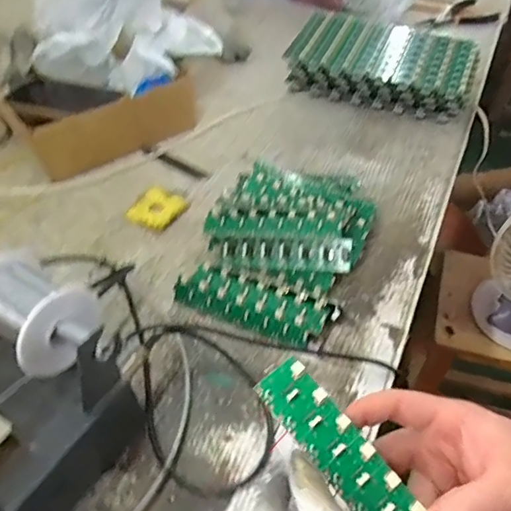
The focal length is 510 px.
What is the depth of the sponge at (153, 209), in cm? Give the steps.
Edges: (141, 227), (176, 193)
Physical span ≈ 5.6 cm
Span in the image = √((176 − 141)² + (227 − 193)²) = 49 px
Depth = focal length × physical span ÷ span in the image = 510 × 5.6 ÷ 49 = 58.3 cm
